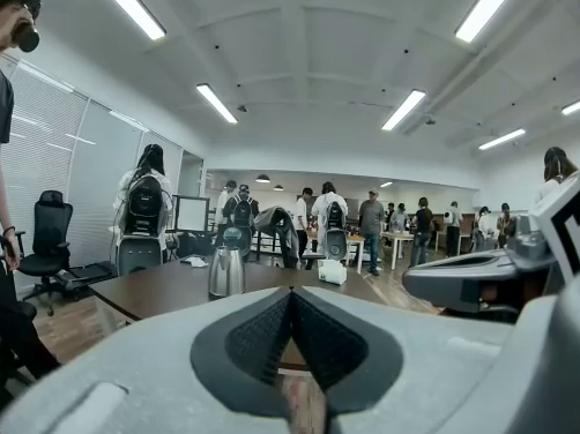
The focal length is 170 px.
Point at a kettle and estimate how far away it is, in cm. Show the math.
Position in the image: (225, 270)
Endpoints: (213, 262), (242, 262)
Apparent size = 242 - 213 = 29 px
Physical size ≈ 11.6 cm
Depth = focal length · physical size / apparent size = 170 · 11.6 / 29 = 68.0 cm
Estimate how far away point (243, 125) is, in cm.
445.7
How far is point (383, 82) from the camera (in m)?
2.788
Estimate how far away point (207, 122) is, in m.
4.098
